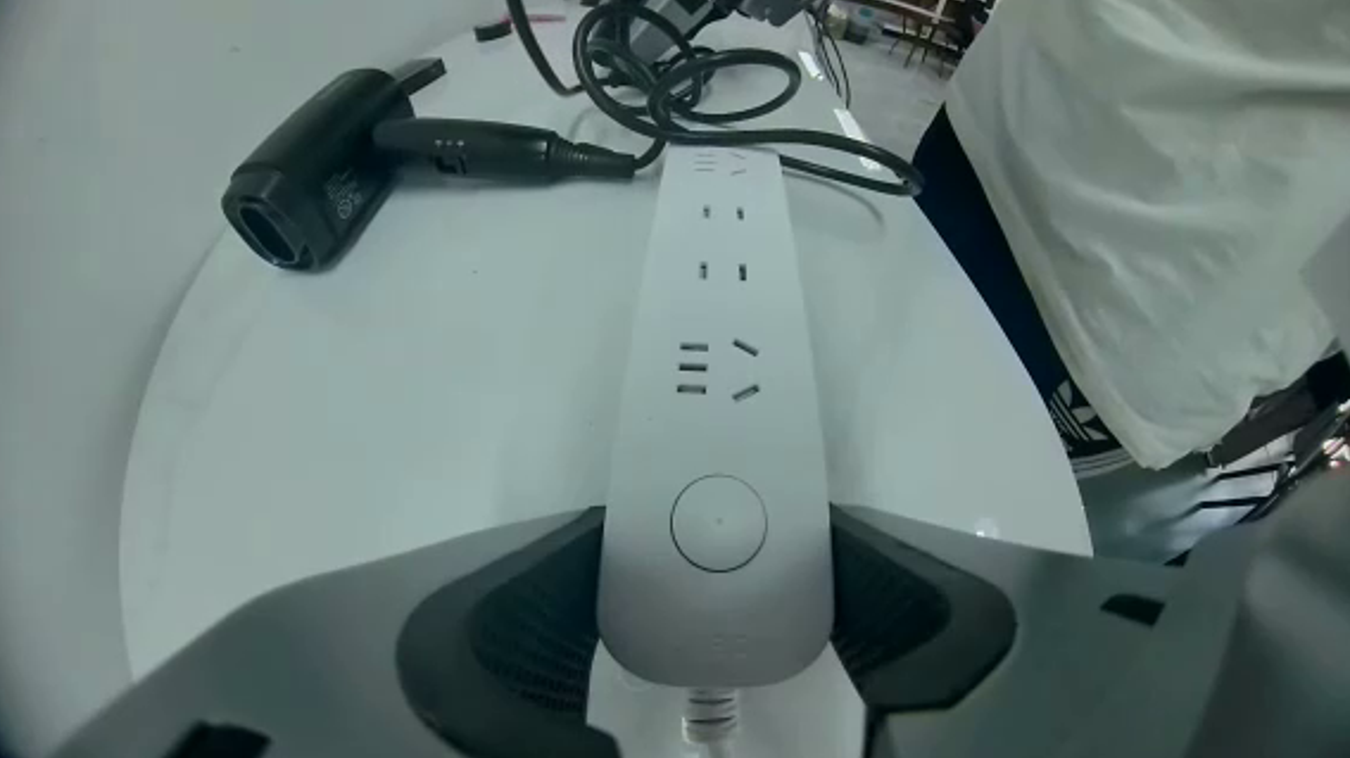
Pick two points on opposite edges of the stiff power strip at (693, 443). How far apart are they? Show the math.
Physical size ≈ 6.3 cm
Endpoints: (616, 436), (822, 455)
Apparent size = sqrt((822 - 616)^2 + (455 - 436)^2) = 207 px
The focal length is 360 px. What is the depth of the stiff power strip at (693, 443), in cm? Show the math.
Depth = focal length * physical size / apparent size = 360 * 6.3 / 207 = 11.0 cm
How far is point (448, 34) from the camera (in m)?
0.367
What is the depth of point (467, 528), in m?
0.098
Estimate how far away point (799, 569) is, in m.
0.088
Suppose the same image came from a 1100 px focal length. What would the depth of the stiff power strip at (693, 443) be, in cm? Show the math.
Depth = focal length * physical size / apparent size = 1100 * 6.3 / 207 = 33.5 cm
